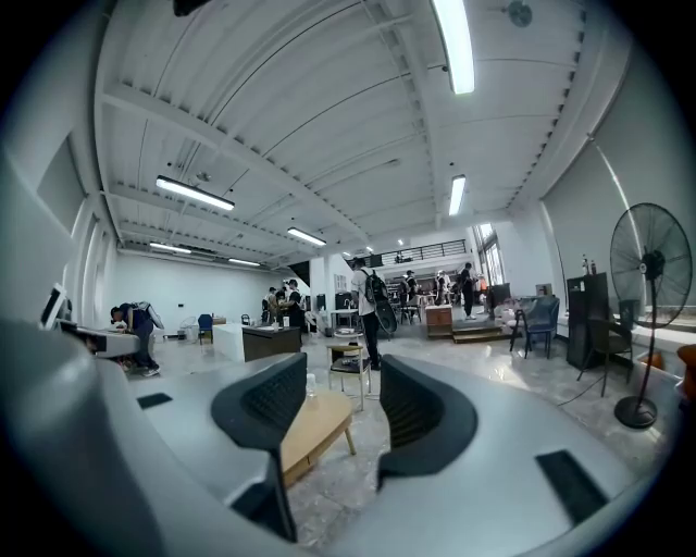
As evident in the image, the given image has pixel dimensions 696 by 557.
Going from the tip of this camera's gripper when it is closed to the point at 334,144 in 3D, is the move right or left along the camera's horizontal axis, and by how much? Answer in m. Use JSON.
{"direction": "left", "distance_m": 0.125}

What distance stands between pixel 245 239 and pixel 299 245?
5.289 ft

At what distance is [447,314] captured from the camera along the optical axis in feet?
10.878

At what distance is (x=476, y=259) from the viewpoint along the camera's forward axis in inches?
178.49

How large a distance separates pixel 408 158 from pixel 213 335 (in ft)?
17.872

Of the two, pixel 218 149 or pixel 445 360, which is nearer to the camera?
pixel 218 149

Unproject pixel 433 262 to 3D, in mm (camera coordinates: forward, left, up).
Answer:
(4636, -2676, 353)

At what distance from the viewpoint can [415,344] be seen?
3320 mm

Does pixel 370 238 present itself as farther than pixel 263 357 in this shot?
Yes

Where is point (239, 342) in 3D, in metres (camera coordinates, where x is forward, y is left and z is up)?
(2.794, 2.097, -1.349)

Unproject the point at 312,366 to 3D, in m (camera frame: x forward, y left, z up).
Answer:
(2.587, 0.565, -1.585)

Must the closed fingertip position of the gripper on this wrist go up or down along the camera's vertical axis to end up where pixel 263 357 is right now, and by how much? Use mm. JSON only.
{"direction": "down", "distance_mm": 1041}

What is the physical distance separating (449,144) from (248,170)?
2.712 m

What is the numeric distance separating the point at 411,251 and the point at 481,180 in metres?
2.949

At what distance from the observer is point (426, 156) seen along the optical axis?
1821 mm

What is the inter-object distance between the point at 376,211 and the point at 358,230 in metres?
0.829

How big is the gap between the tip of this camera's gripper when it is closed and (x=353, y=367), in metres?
1.685

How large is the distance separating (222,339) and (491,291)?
6.700 meters

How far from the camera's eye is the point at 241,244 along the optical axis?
4.433m

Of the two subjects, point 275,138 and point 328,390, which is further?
point 275,138

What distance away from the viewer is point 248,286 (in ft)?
17.281

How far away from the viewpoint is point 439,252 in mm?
4597

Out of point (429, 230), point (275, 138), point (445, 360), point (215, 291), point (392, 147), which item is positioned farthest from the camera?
point (215, 291)

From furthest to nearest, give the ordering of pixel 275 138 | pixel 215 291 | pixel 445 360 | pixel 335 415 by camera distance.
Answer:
pixel 215 291 → pixel 445 360 → pixel 275 138 → pixel 335 415

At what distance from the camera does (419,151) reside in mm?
1761

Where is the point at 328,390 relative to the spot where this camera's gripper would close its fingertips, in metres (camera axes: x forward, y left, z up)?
(0.935, 0.112, -0.786)

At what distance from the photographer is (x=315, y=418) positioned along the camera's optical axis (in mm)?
722
